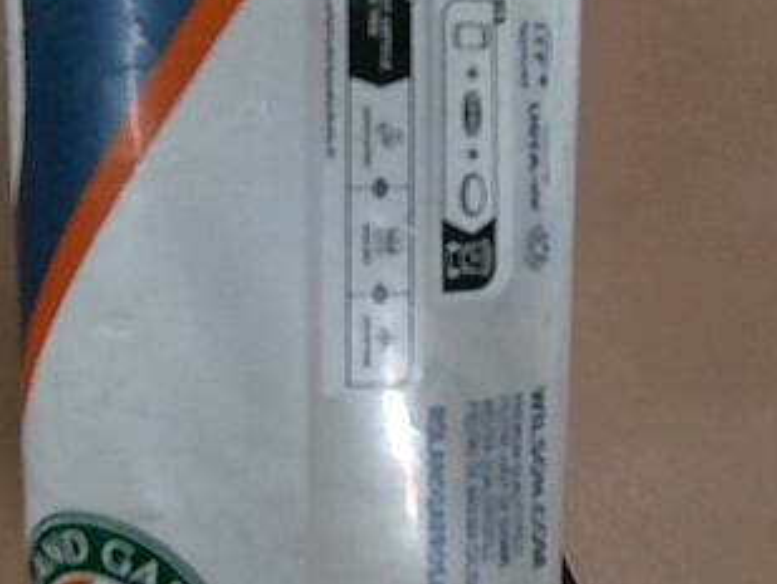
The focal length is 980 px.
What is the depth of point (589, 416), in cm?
35.2
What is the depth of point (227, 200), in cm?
9.3
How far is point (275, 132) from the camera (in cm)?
9.2
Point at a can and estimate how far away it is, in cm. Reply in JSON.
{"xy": [292, 252], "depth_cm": 9.3}
